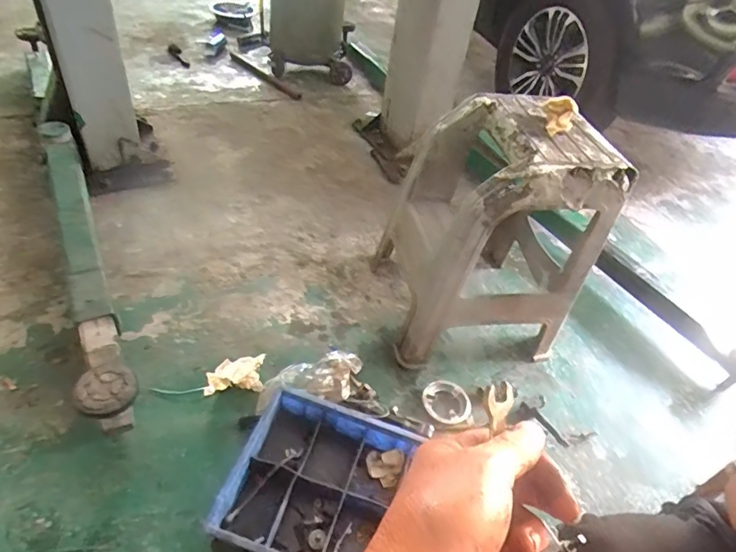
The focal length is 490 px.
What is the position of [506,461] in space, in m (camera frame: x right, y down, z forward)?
(0.065, 0.088, 0.232)

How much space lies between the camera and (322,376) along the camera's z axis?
114.3 centimetres

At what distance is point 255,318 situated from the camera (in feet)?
4.378

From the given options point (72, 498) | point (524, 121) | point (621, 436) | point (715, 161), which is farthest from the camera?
point (715, 161)

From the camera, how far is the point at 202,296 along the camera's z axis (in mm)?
1374

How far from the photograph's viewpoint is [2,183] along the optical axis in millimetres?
1533

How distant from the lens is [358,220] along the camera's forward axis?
162.3cm

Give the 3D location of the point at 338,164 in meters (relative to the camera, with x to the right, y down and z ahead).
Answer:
(-0.111, -0.418, 1.837)

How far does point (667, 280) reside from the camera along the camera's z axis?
1.483 meters

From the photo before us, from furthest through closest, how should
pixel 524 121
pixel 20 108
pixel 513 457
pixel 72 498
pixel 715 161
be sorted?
pixel 715 161
pixel 20 108
pixel 524 121
pixel 72 498
pixel 513 457

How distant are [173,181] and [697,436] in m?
1.820

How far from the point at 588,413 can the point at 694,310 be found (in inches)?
19.20

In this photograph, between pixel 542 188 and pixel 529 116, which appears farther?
pixel 529 116

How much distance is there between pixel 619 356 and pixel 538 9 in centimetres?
147.1

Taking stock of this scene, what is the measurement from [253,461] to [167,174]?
3.923 feet

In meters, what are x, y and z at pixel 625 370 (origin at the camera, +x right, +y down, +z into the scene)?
(0.729, 0.269, 1.388)

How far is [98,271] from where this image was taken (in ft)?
3.919

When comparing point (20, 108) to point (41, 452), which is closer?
point (41, 452)

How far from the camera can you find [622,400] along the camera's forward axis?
52.27 inches

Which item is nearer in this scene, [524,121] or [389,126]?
[524,121]

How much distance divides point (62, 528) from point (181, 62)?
2.089 metres

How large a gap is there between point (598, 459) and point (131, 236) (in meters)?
1.422

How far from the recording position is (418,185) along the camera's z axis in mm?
1342
